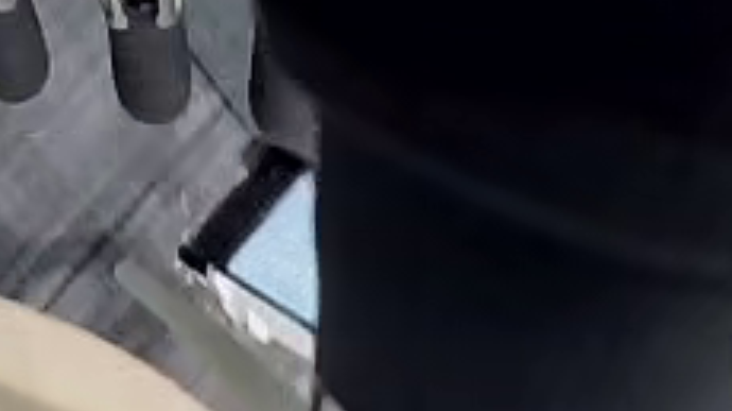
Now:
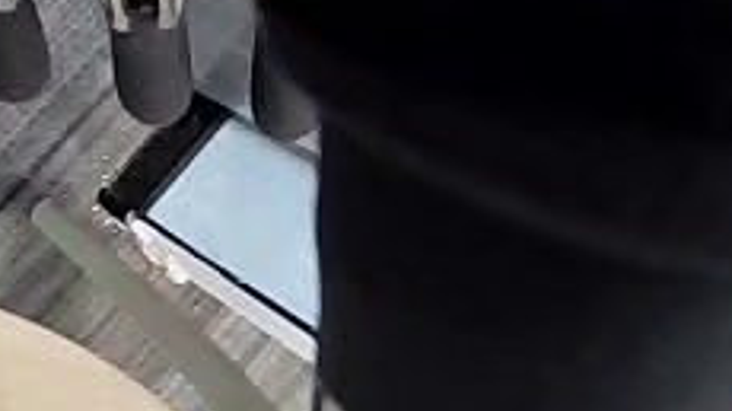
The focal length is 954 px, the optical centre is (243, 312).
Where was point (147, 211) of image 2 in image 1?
[227, 265]
